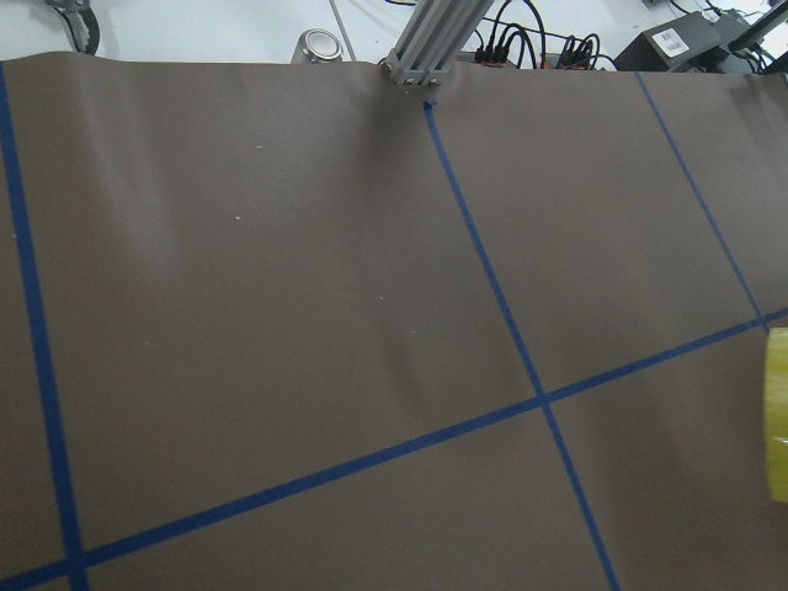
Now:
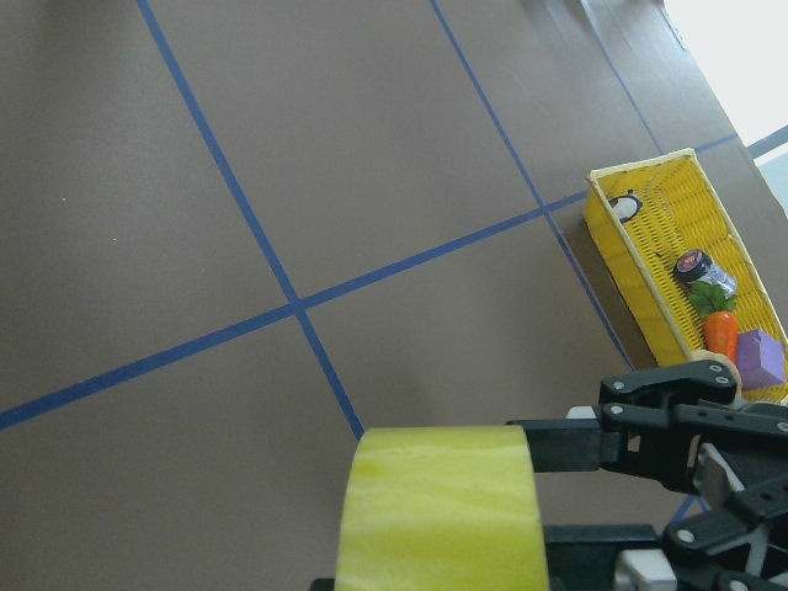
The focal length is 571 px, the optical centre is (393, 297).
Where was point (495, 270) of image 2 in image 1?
[714, 378]
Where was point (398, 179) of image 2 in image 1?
[627, 286]
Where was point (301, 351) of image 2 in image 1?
[545, 441]
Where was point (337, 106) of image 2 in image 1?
[577, 218]
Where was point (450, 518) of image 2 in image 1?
out of view
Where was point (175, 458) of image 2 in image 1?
[451, 522]
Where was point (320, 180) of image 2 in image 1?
[562, 286]
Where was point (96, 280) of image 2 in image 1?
[399, 364]
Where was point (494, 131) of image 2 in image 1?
[713, 240]
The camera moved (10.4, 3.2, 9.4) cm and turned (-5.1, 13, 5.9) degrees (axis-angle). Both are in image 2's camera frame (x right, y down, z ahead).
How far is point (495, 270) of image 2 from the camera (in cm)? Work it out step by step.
Match in image 1: (714, 378)
Lens distortion: small
Corrected for the turn = (714, 378) rotated by (5.1, -13, -5.9) degrees = (563, 298)
Shift in x = 563 - 495 = 68 px
Pixels from centre = 563 - 393 = 170 px
Depth = (focal length * move right - pixels from centre * move ahead) / shift = (571 * 10.4 - 170 * 9.4) / 68 = (5938.4 - 1598) / 68 = 4340.4 / 68 = 63.8 cm
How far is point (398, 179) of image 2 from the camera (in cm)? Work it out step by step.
Match in image 1: (627, 286)
Lens distortion: small
Corrected for the turn = (627, 286) rotated by (5.1, -13, -5.9) degrees = (483, 221)
Shift in x = 483 - 398 = 85 px
Pixels from centre = 483 - 393 = 90 px
Depth = (focal length * move right - pixels from centre * move ahead) / shift = (571 * 10.4 - 90 * 9.4) / 85 = (5938.4 - 846) / 85 = 5092.4 / 85 = 59.9 cm
